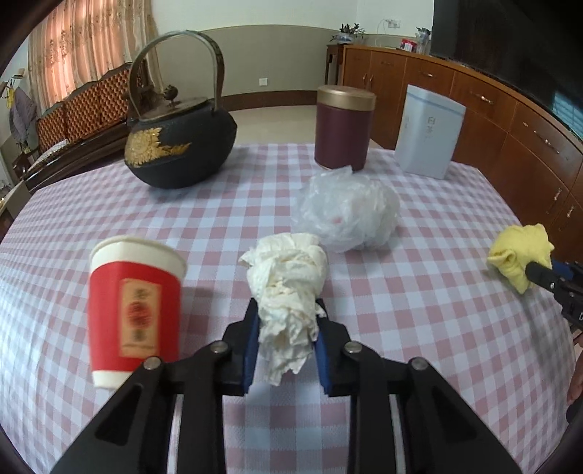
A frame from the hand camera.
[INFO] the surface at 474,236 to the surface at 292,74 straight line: 244.2 centimeters.
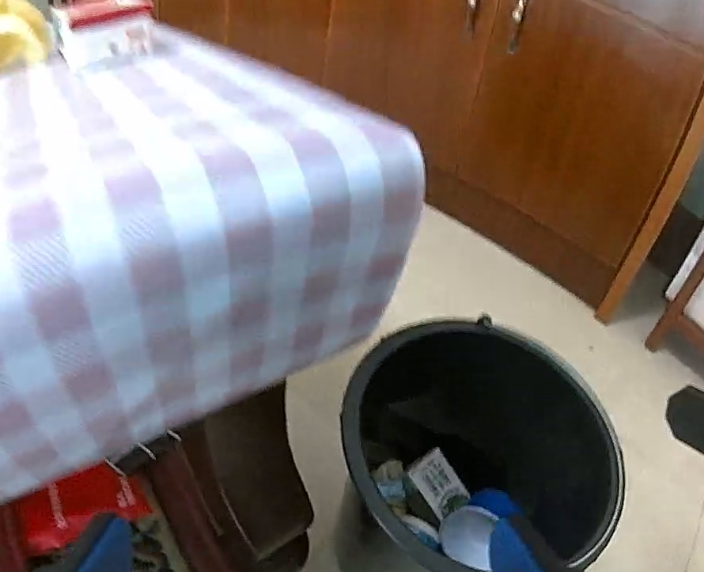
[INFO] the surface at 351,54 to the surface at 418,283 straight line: 55.6 centimeters.
